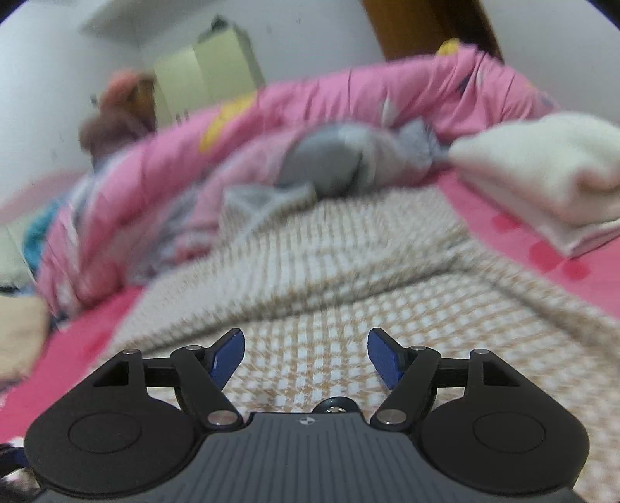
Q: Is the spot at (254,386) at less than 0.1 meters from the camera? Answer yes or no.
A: no
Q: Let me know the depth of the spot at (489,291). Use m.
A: 0.178 meters
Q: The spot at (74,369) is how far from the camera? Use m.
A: 0.293 meters
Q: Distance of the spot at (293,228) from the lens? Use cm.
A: 37.7 centimeters
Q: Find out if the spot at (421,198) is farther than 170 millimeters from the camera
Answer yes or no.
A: yes
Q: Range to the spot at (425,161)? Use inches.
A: 17.4 inches
